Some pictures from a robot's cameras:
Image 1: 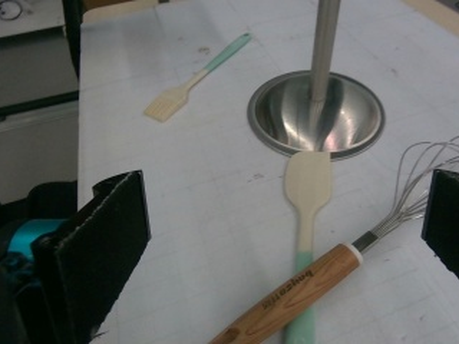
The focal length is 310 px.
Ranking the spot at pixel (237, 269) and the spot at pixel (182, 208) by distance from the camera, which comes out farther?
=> spot at pixel (182, 208)
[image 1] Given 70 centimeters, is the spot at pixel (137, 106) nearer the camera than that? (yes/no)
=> Yes
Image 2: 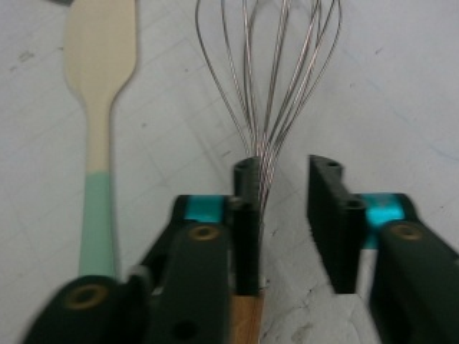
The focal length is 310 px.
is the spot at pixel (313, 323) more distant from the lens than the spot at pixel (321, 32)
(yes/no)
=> No
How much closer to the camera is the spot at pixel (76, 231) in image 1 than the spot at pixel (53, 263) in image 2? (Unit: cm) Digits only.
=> 8.5
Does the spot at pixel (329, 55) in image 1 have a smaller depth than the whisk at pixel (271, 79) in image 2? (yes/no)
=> No
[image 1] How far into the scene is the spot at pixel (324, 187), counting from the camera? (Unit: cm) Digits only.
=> 26.7
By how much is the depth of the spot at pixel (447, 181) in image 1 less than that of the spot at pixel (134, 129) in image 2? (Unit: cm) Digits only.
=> 7.7
